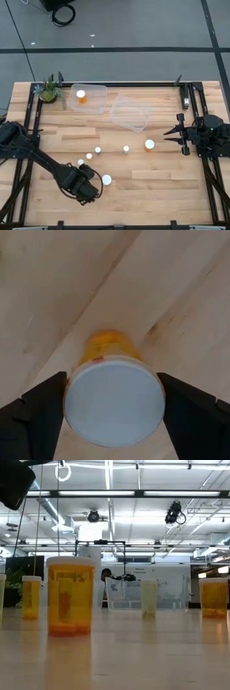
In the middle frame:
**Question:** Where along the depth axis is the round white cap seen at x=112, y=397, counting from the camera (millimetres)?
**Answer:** 94

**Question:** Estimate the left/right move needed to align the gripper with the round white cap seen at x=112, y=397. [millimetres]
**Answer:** left 2

